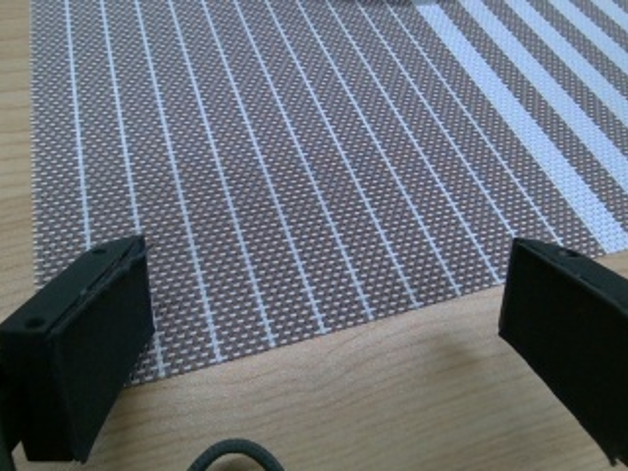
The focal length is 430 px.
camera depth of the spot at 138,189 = 4.6 in.
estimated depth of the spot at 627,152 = 6.0 in.
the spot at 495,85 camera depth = 6.4 in.
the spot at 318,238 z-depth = 4.6 in.
